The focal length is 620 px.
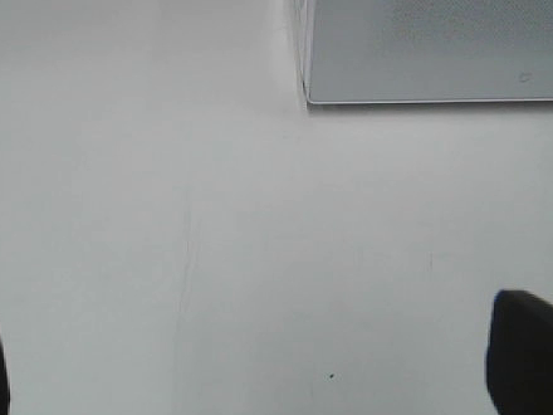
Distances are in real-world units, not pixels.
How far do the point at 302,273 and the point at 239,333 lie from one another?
60 millimetres

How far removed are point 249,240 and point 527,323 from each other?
324 mm

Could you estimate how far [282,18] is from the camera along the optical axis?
60.3 centimetres

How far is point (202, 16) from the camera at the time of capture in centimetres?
60.6

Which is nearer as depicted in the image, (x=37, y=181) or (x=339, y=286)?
(x=339, y=286)

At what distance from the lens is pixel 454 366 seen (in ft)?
1.209

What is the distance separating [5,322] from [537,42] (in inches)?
16.22

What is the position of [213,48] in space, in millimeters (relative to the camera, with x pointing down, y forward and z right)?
(-148, 572, -59)

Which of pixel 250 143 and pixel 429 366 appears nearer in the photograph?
pixel 429 366

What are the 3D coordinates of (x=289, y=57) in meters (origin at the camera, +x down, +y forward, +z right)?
(-0.137, 0.562, 0.012)

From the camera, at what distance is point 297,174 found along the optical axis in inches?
18.40

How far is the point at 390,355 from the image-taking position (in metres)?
0.373

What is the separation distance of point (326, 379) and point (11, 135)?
0.319 meters

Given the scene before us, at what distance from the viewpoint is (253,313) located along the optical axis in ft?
1.277

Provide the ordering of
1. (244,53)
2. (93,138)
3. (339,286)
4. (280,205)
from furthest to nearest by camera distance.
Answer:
(244,53), (93,138), (280,205), (339,286)

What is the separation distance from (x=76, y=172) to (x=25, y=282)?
0.100m

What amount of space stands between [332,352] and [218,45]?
32.3cm

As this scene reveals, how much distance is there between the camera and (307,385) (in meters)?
0.360

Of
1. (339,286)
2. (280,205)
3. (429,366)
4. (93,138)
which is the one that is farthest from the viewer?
(93,138)

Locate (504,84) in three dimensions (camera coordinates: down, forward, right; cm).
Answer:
(-9.5, 48.9, 17.6)

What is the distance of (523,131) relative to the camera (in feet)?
1.621

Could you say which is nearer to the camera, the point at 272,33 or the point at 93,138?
the point at 93,138

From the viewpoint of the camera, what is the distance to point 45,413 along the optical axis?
0.346 metres
